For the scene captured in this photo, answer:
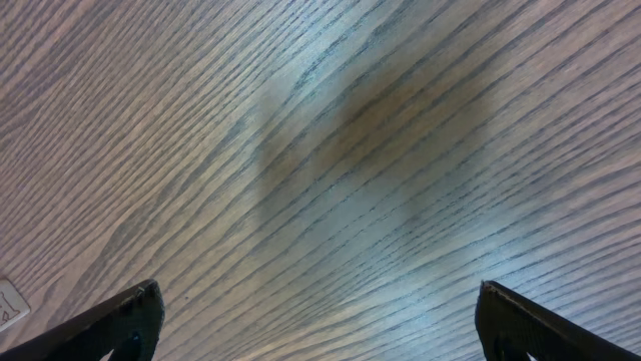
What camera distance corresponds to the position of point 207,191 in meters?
0.186

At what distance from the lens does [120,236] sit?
0.674 feet

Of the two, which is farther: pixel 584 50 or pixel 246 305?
pixel 246 305

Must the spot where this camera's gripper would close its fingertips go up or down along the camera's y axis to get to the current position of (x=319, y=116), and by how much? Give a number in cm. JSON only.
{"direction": "up", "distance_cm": 6.6}

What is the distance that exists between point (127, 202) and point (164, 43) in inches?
3.81

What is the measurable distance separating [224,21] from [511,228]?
0.577ft

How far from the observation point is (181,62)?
0.542 ft

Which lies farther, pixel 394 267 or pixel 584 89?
pixel 394 267

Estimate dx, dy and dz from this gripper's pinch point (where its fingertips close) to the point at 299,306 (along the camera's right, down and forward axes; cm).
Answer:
(-1.1, 4.4, 10.6)

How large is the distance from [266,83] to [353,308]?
5.41 inches

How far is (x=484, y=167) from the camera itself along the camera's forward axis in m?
0.158

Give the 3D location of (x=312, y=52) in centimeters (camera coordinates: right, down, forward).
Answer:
(-0.2, -6.0, 15.4)

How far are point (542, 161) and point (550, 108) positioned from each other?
0.98 inches

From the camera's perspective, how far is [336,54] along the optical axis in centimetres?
15.3

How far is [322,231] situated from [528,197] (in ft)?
0.348

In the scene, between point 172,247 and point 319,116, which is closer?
point 319,116

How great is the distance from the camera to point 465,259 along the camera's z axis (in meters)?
0.174

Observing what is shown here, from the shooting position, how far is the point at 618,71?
13.7 cm

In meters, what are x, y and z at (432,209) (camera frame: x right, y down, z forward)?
(0.059, 0.015, 0.168)

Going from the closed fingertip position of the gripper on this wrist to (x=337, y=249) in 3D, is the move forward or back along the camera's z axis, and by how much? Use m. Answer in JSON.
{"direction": "forward", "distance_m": 0.089}

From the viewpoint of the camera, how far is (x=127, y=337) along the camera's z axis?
3.09 inches

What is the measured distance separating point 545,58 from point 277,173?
135mm

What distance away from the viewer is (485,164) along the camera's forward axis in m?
0.157

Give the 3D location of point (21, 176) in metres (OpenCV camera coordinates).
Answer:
(-0.187, -0.001, 0.203)

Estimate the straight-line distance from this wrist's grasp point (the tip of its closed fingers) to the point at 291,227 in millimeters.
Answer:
91
